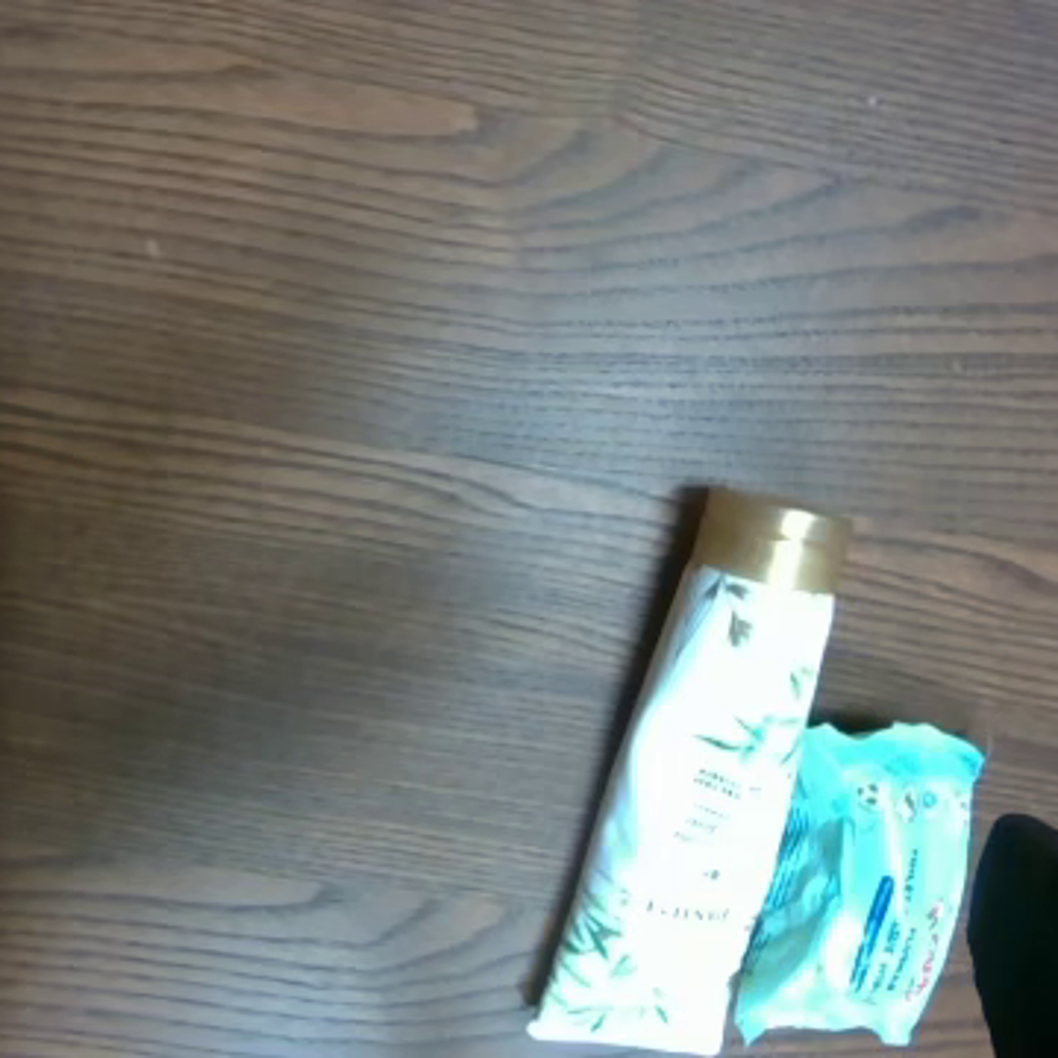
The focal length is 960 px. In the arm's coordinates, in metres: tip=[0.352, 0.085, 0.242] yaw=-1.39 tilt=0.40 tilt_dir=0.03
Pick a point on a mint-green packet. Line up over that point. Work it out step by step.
Mint-green packet: at (850, 941)
Going straight down, the gripper lands at: (407, 586)
Offset right in the picture ≈ 0.154 m
Offset up in the picture ≈ -0.121 m
Picture right, in the arm's axes = (cos(yaw), sin(yaw)) = (cos(-1.39), sin(-1.39)) = (0.180, -0.984)
Picture up, in the arm's axes = (-sin(yaw), cos(yaw)) = (0.984, 0.180)
Move = offset right × picture right + offset up × picture up = 0.154 × (0.180, -0.984) + (-0.121) × (0.984, 0.180) = (-0.091, -0.173) m
Target = tip + move = (0.352, 0.085) + (-0.091, -0.173) = (0.261, -0.088) m
Length of the move = √((-0.091)² + (-0.173)²) = 0.195 m
Already lined up (within 0.02 m)? 0.195 ≥ 0.02, so no
